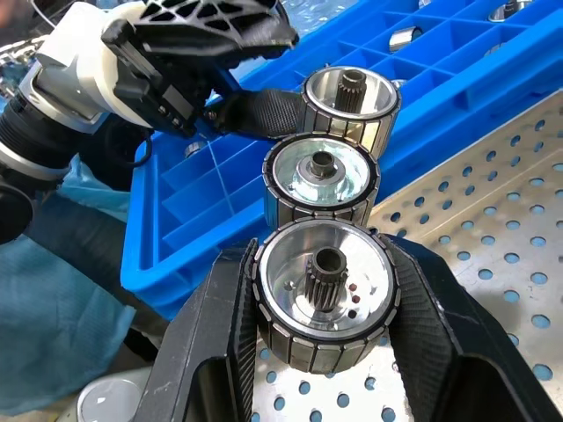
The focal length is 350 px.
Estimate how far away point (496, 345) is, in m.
0.06
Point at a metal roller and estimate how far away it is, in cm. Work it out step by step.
Location: (318, 175)
Opposite edges: (265, 182), (379, 177)
Apparent span = √((379 - 265)² + (182 - 177)²) = 114 px
Real span ≈ 3.5 cm
Distance from the camera = focal length × real span / apparent span = 350 × 3.5 / 114 = 10.7 cm
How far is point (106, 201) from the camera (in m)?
0.63
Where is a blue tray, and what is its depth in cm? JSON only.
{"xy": [196, 204], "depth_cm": 29.6}
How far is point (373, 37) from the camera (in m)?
0.37
